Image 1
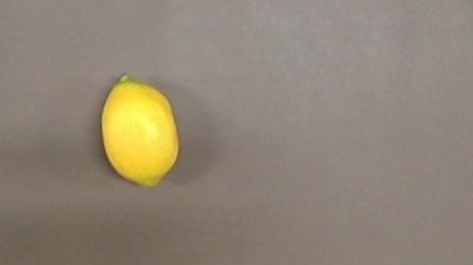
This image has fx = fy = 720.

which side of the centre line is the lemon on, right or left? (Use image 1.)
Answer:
left
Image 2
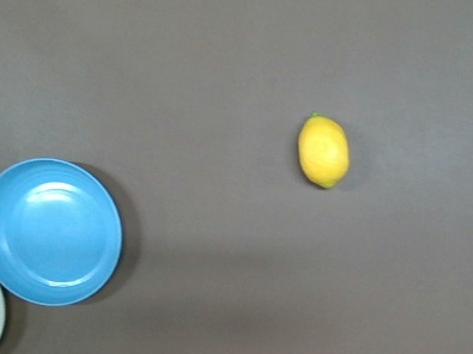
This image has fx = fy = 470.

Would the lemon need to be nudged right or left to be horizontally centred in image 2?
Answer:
left
